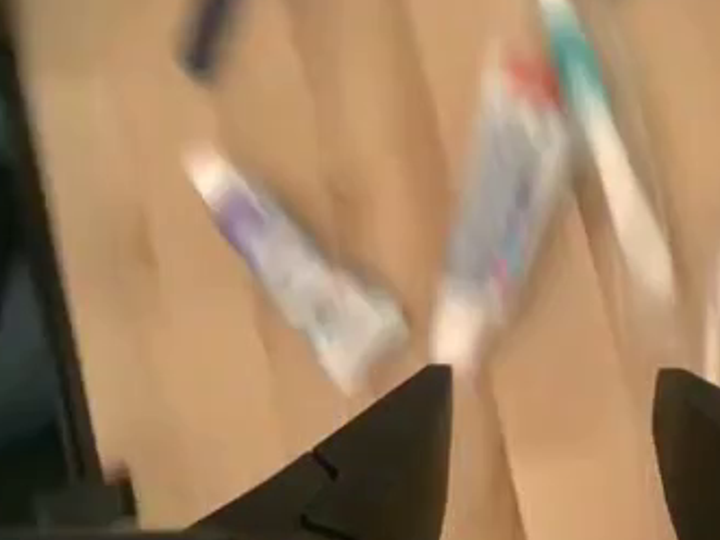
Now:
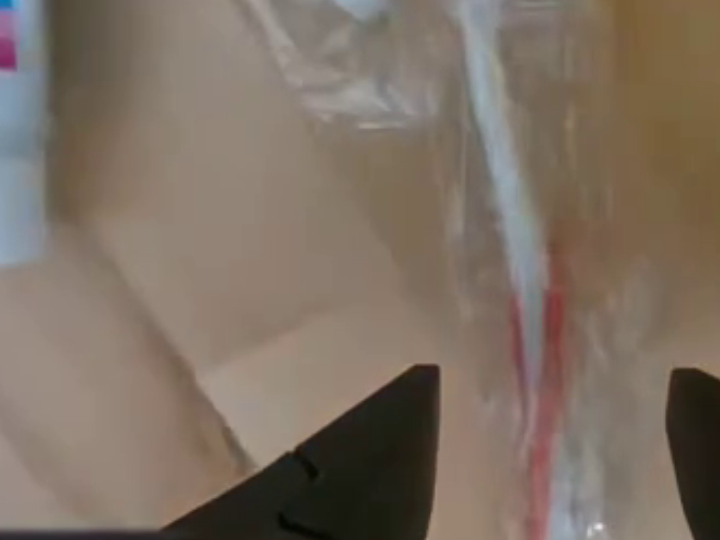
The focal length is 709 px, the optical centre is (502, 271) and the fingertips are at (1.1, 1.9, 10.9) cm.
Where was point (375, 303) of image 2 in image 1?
[622, 448]
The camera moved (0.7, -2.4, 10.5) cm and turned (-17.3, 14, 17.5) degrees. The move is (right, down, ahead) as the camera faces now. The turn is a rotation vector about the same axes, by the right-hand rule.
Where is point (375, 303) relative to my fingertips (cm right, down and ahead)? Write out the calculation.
Match in image 1: (622, 448)
Lens distortion: small
Without the rotation = (622, 448) rotated by (17.3, -14, -17.5) degrees = (462, 215)
Disparity in y = 215 − 303 = -88 px
Pixels from centre = 215 − 271 = -56 px
Depth = (focal length × move down − pixels from centre × move ahead) / disparity = (709 × (-2.4) − (-56) × 10.5) / (-88) = (-1701.6 − (-588)) / (-88) = -1113.6 / (-88) = 12.7 cm
Right of the camera = (x − centre x) × depth / focal length = (375 − 502) × 12.7 / 709 = -2.3 cm
Down from the camera = (y − centre y) × depth / focal length = (303 − 271) × 12.7 / 709 = 0.6 cm
Offset = (right, down, depth) − fingertips = (-2.3, 0.6, 12.7) − (1.1, 1.9, 10.9) = (-3.4, -1.3, 1.8) cm
Would closing now pinch that exact spot? no
